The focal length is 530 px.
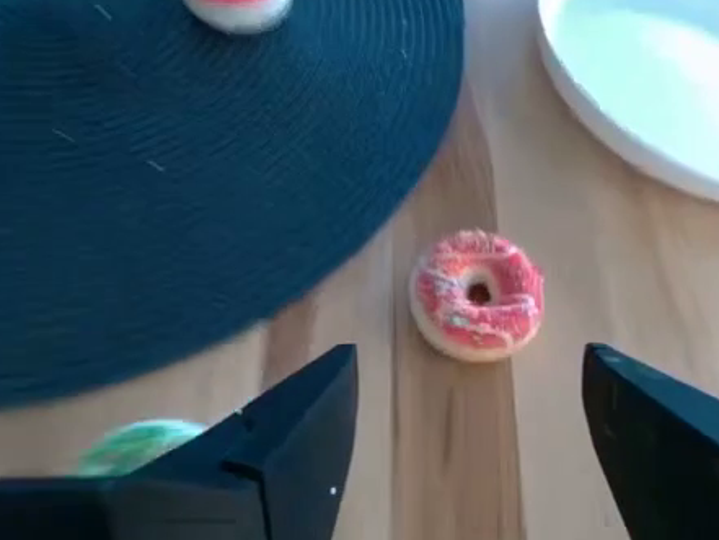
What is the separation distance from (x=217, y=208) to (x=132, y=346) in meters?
0.06

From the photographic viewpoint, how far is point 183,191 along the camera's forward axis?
0.697 feet

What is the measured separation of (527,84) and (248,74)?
0.13m

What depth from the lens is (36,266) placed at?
19.5 cm

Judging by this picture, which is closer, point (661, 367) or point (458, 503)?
point (458, 503)

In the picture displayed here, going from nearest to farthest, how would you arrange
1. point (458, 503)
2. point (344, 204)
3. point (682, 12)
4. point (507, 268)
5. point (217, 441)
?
point (217, 441), point (458, 503), point (507, 268), point (344, 204), point (682, 12)

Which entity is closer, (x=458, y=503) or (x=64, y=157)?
(x=458, y=503)

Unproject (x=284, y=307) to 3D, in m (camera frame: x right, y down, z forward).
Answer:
(-0.026, 0.013, 0.193)

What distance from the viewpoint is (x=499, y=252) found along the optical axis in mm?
190

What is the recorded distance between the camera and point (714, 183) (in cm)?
20.6

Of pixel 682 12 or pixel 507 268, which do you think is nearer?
pixel 507 268

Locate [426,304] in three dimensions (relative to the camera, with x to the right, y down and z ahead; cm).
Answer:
(2.4, 1.2, 18.3)

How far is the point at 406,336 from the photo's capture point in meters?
0.19

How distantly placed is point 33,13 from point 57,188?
98 millimetres

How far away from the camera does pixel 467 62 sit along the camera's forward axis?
258 millimetres

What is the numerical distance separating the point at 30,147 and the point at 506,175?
190mm

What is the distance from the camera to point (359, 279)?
20.0 centimetres

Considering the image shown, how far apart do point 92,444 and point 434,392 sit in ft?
0.35

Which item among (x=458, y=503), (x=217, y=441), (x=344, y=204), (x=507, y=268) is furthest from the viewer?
(x=344, y=204)

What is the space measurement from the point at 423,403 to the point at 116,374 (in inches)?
3.92

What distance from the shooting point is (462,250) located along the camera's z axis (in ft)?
0.63

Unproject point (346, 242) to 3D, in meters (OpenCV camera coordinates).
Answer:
(-0.004, -0.011, 0.206)

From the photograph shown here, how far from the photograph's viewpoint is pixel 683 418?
66 mm
